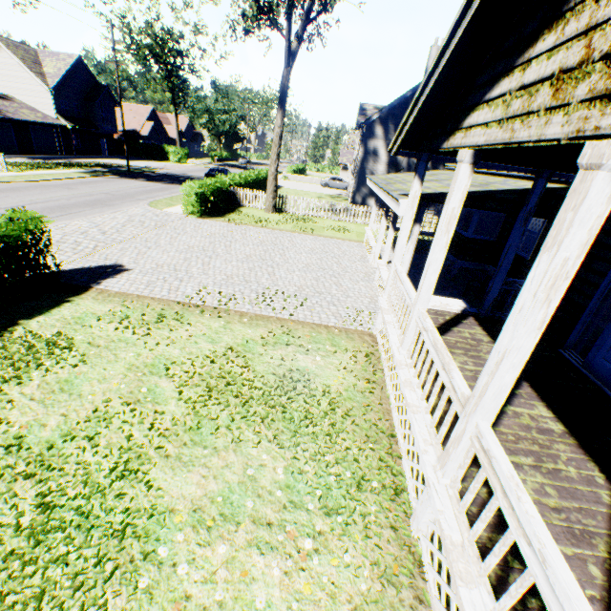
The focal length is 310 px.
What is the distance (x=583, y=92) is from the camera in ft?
7.30

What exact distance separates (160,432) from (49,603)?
2.02 m

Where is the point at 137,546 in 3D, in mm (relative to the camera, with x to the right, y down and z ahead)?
(-1898, 2731, 3461)

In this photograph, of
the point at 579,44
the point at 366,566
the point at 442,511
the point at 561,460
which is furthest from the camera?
the point at 561,460

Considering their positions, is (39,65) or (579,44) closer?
(579,44)

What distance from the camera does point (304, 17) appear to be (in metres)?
17.7

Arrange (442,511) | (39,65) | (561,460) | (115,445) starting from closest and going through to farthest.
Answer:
(442,511) → (561,460) → (115,445) → (39,65)

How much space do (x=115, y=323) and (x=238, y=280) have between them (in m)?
4.11

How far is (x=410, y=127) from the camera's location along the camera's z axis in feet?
18.6

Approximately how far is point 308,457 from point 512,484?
2976 millimetres

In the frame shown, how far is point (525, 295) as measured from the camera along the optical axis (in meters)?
2.51

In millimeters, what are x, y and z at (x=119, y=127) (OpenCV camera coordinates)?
(-31150, -29869, 51250)

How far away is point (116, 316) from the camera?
24.8 feet

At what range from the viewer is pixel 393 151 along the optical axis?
22.2 ft

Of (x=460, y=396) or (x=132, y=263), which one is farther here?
(x=132, y=263)

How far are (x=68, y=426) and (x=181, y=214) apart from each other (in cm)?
1529

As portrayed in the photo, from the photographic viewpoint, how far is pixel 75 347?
6.36 metres

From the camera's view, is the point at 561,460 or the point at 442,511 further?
the point at 561,460

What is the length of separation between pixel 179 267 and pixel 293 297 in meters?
4.35

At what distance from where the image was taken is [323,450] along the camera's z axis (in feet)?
15.9

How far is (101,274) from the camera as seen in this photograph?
9.56 m

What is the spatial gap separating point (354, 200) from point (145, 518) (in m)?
27.6

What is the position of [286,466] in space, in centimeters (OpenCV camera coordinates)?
(-28, 240, 457)
